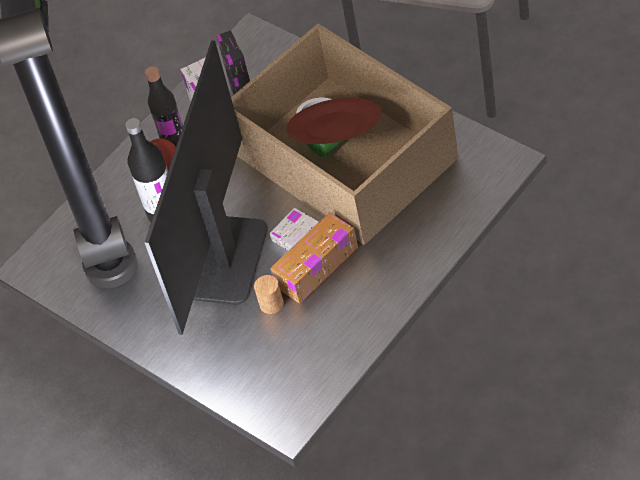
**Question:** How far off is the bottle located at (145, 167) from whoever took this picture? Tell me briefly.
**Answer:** Roughly 12.6 feet.

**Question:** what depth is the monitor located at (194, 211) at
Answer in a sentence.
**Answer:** That's 12.2 feet.

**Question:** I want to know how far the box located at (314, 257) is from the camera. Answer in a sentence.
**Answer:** I'd estimate 12.5 feet.

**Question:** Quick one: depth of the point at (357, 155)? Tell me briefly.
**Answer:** 13.3 feet from the camera.

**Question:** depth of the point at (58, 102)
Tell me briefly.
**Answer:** Somewhere near 11.6 feet.

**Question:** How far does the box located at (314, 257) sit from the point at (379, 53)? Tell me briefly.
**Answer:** ~5.6 feet

